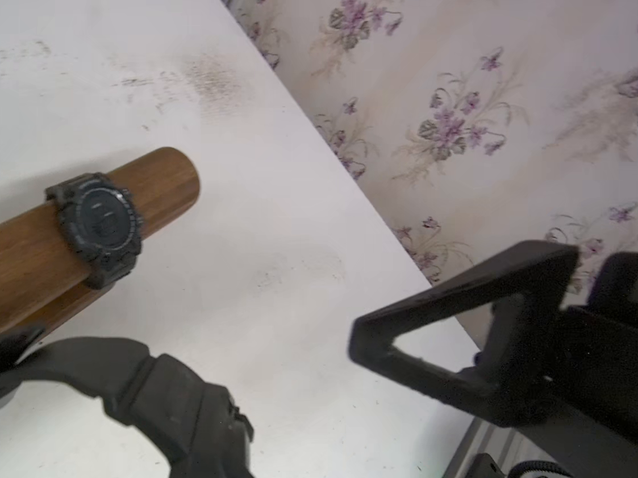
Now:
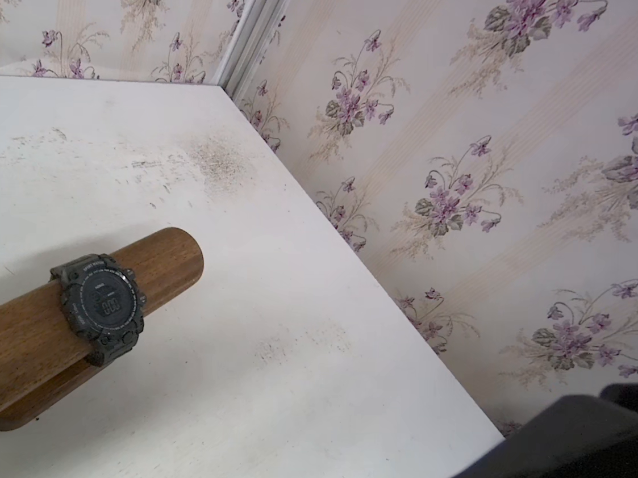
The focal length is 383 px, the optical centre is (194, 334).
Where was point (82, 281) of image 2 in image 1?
[79, 200]
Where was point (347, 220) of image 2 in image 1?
[347, 146]
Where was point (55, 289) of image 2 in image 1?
[51, 209]
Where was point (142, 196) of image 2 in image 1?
[134, 118]
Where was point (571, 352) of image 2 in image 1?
hidden
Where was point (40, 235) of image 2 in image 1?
[30, 159]
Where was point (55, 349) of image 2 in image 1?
[55, 270]
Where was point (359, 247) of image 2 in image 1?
[359, 175]
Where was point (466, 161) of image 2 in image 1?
[474, 77]
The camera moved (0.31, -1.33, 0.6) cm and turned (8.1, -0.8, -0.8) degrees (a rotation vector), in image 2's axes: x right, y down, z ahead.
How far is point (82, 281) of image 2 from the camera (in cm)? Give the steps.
In image 1: (79, 200)
Lens distortion: small, but non-square pixels can throw off triangulation
Estimated depth ≈ 23.3 cm
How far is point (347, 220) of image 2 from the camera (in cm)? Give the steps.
In image 1: (347, 146)
Lens distortion: small, but non-square pixels can throw off triangulation
Estimated depth ≈ 66.8 cm
